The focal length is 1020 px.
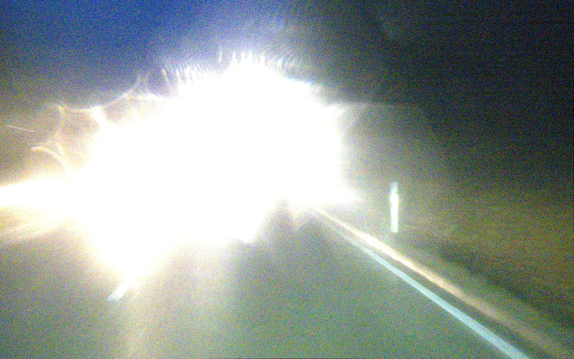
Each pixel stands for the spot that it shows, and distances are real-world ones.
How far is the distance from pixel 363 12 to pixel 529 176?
21090 mm

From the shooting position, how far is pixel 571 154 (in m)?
19.6

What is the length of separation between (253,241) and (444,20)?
60.7 feet

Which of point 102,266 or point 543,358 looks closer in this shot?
point 543,358

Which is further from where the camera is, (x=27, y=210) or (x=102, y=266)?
(x=27, y=210)

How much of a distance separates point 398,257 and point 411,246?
1.28 metres

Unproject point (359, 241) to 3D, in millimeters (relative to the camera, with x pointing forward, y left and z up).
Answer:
(19586, -1415, -1245)

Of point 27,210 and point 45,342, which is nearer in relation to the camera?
point 45,342

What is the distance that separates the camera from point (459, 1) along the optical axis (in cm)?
3199

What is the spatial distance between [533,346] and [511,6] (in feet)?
56.9

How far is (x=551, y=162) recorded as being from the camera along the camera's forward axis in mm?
20007

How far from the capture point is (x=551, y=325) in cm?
890

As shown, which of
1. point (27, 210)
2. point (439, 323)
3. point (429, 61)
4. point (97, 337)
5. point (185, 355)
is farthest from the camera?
point (429, 61)

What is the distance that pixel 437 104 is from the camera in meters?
34.2

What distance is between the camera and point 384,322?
32.0 feet

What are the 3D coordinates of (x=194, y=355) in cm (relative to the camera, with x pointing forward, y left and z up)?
(813, 72, -141)

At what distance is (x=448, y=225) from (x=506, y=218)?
236 cm

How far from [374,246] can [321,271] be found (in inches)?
159

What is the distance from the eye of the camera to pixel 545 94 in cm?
2073

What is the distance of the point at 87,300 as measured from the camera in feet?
36.4

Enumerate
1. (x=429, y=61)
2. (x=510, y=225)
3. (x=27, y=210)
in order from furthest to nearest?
(x=429, y=61)
(x=27, y=210)
(x=510, y=225)

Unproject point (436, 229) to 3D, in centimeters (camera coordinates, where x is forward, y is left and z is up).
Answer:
(2029, -301, -104)

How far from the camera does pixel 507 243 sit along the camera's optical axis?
16.0 metres
